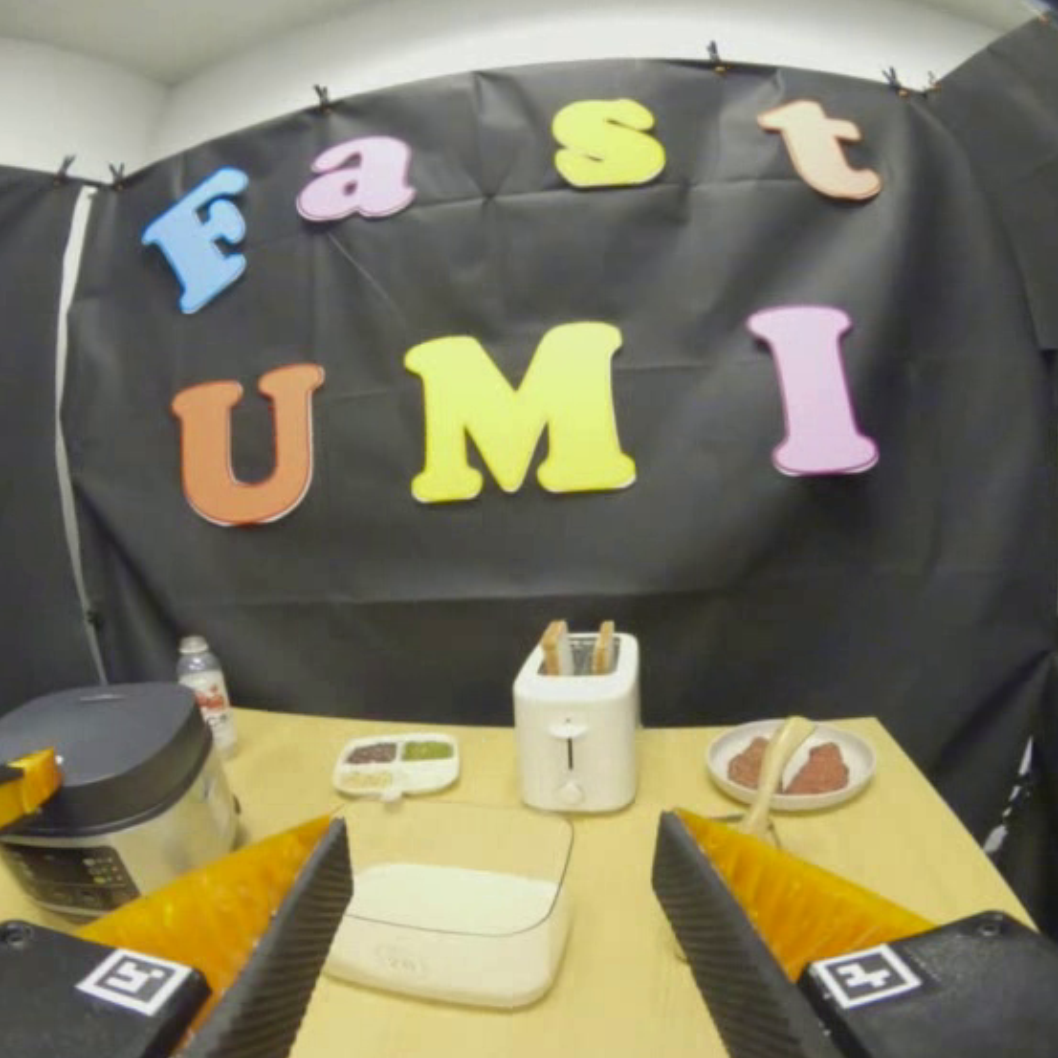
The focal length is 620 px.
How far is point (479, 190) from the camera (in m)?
0.904
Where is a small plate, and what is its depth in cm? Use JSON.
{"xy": [802, 775], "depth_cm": 61.1}
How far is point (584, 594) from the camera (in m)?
0.939
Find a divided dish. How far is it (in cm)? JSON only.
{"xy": [398, 764], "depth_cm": 75.8}
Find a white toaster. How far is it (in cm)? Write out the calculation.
Location: (576, 743)
Opposite edges: (513, 718), (639, 718)
Apparent size = 639 − 513 = 126 px
Actual size ≈ 12.9 cm
Depth = focal length × actual size ÷ apparent size = 620 × 12.9 ÷ 126 = 63.5 cm
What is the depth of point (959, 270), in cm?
68.6
